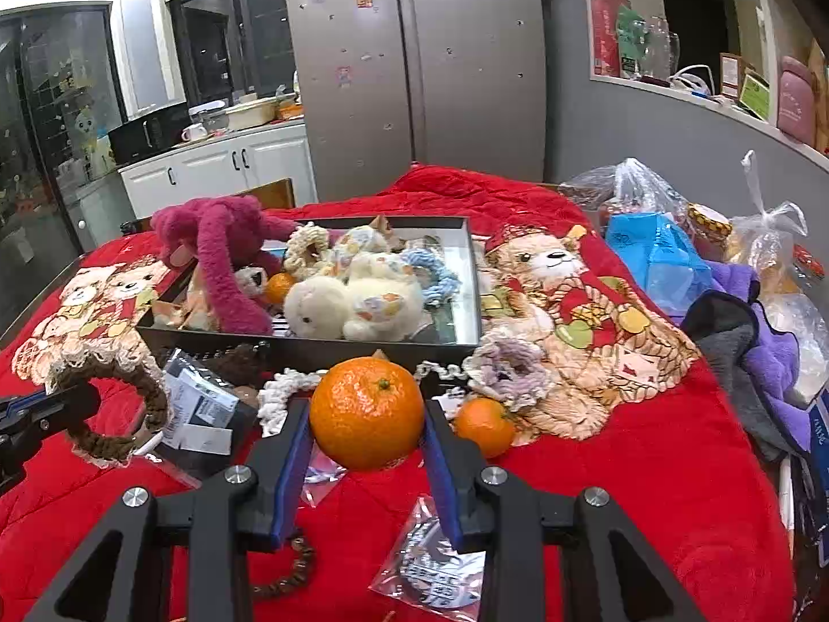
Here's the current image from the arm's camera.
If a gripper meant to grasp the leftmost of the pink plush toy at (218, 262) or the small tangerine at (483, 426) in the image slipped onto the other one, which did it end up grasping?
[A] the pink plush toy
[B] the small tangerine
Answer: B
If the bagged badge were nudged slightly leftward in the image, would it get farther sideways from the pink plush toy at (218, 262)?
[A] yes
[B] no
Answer: B
Quick one: tapping the cream plush toy at (354, 301) to move it nearer the small tangerine at (483, 426). right or left side, as seen in the image?
[A] right
[B] left
Answer: B
